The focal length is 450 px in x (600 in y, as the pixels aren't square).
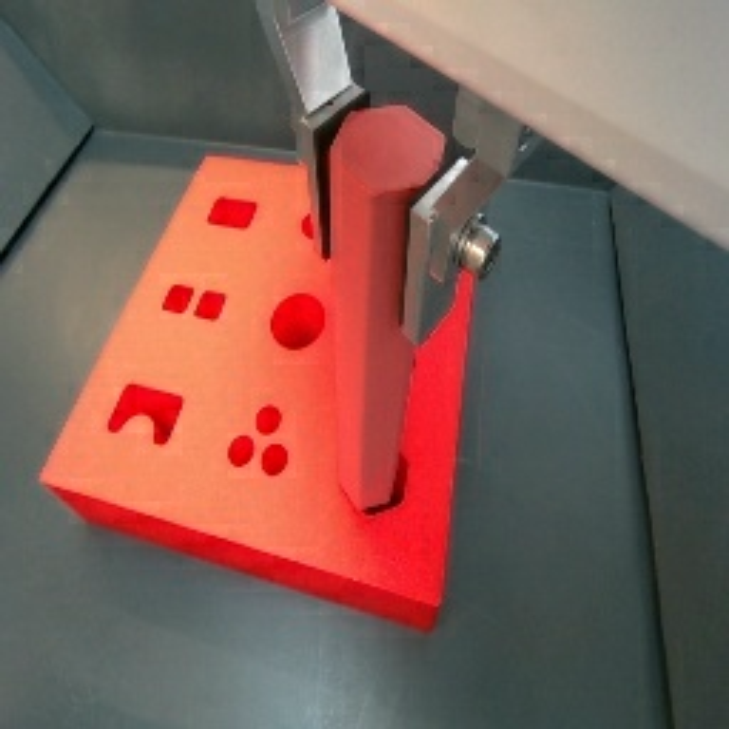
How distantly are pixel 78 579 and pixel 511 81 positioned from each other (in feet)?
1.03

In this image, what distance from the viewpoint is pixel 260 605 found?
0.26 m

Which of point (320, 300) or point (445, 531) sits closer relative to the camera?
point (445, 531)

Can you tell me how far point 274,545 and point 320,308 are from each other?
0.404 ft

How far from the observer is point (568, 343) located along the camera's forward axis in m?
0.33

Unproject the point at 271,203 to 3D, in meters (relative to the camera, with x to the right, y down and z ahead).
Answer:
(-0.065, -0.093, 0.342)

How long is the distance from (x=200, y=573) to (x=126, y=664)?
2.05 inches

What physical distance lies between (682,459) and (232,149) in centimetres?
43.3

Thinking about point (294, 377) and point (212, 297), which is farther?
point (212, 297)

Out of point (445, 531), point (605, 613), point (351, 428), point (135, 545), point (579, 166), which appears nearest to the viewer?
point (351, 428)

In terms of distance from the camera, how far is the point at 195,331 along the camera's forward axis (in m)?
0.29

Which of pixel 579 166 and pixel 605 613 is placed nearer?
pixel 605 613

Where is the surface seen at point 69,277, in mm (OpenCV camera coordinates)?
(-253, -57, 389)

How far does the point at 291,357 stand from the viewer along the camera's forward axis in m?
0.28

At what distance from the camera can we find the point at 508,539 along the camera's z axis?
0.892 feet

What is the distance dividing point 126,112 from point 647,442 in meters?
0.53

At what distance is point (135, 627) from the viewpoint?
260mm

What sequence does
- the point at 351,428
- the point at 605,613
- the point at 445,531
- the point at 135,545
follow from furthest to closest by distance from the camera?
the point at 135,545, the point at 605,613, the point at 445,531, the point at 351,428

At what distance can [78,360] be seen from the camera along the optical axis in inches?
13.74

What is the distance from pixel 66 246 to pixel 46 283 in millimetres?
35

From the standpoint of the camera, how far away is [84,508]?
26.7 cm

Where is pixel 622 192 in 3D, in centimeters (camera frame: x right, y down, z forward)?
(22.9, -11.1, 38.0)

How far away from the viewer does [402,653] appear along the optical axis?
0.25 m
